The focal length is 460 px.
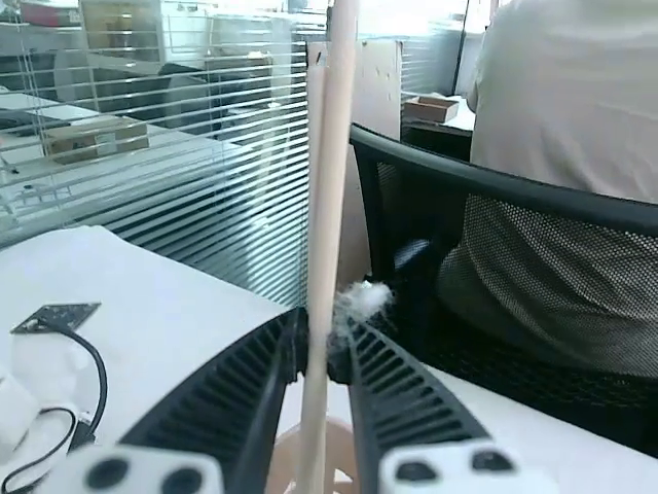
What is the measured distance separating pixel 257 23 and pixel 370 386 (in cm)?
96.2

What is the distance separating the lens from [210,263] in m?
0.974

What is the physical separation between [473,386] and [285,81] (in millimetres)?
797

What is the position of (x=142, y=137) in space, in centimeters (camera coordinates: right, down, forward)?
(-33.4, -18.7, 79.0)

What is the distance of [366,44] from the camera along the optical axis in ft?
3.636

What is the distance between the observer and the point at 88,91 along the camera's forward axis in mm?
701

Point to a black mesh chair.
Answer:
(495, 258)

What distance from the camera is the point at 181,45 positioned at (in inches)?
31.62

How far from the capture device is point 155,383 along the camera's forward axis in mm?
421

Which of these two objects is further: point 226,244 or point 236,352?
point 226,244

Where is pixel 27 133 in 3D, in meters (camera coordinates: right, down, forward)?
(-0.434, -0.159, 0.645)

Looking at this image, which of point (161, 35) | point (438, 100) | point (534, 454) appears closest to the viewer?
point (534, 454)

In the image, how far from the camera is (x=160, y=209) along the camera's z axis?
84.8cm

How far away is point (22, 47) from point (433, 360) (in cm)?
71.2

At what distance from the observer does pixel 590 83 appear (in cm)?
52.1

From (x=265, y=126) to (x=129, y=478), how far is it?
994 millimetres

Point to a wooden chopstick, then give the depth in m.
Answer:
(333, 153), 0.113 m

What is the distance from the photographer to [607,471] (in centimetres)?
36.9

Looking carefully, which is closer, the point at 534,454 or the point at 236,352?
the point at 236,352
